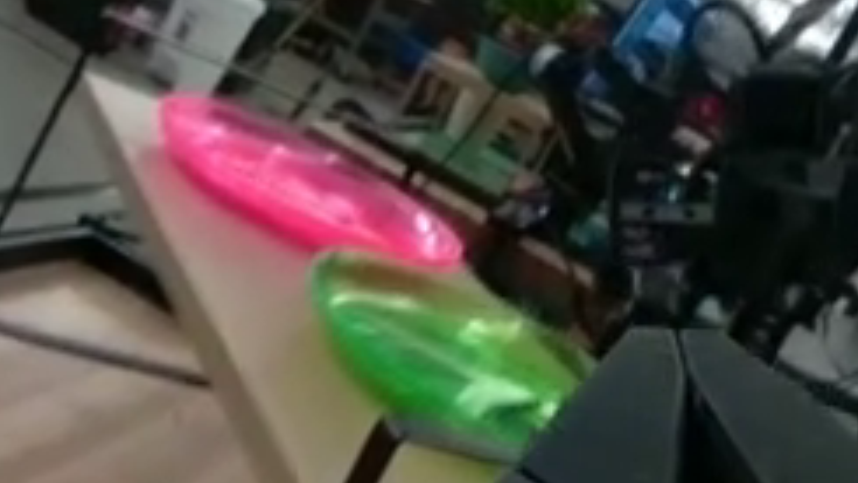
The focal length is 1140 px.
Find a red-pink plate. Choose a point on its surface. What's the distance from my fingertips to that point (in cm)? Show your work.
Where the fingertips would meet: at (690, 381), depth ≈ 11.0 cm
Red-pink plate: at (285, 180), depth ≈ 54.3 cm
Ahead = object depth - fingertip depth = 54.3 - 11.0 = 43.3 cm
Right of the fingertips ≈ -15.4 cm
Down from the fingertips ≈ -2.1 cm
Straight-line distance = √(ahead² + right² + down²) = √(43.3² + (-15.4)² + (-2.1)²) = 46.0 cm
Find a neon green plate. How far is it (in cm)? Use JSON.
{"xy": [457, 362], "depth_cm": 41.0}
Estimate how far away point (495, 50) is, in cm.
240.1
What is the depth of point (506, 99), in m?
2.306
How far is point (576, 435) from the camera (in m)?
0.079
